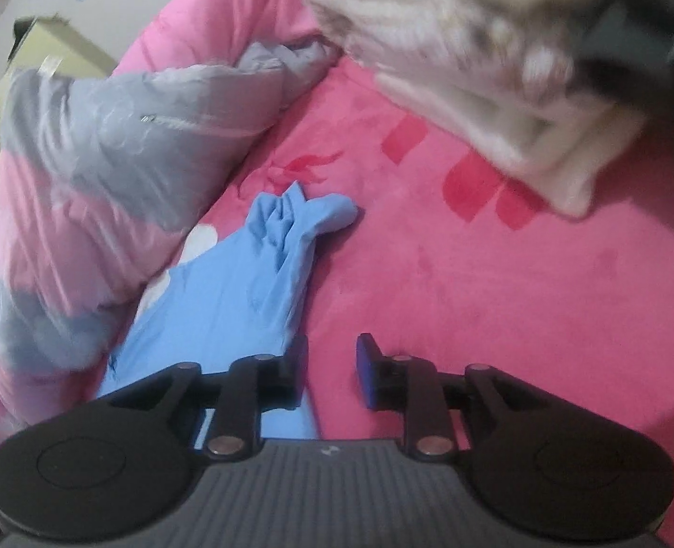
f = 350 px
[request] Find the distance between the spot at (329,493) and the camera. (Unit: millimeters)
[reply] 45 millimeters
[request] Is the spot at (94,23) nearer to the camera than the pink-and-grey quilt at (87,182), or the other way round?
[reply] the pink-and-grey quilt at (87,182)
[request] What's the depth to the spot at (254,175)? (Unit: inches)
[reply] 16.6 inches
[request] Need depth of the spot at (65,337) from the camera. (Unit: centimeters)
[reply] 39.4 centimeters
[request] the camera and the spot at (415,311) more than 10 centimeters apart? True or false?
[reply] true
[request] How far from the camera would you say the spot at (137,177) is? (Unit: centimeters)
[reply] 39.4 centimeters
